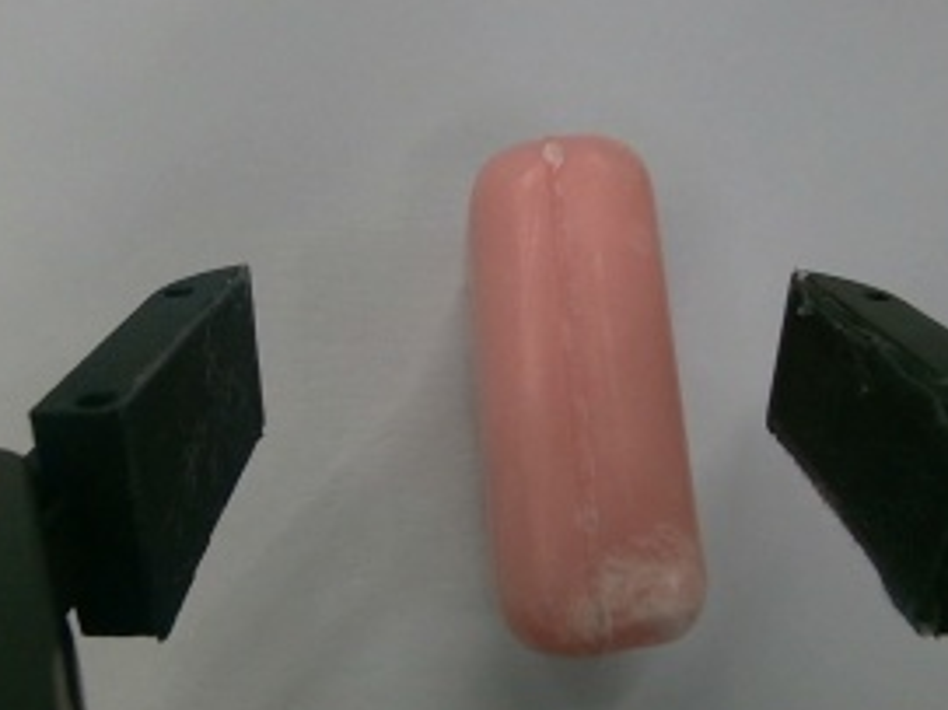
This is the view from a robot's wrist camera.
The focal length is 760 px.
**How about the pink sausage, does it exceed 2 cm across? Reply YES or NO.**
YES.

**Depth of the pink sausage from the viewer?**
Approx. 11 cm.

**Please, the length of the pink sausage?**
Approx. 8 cm.

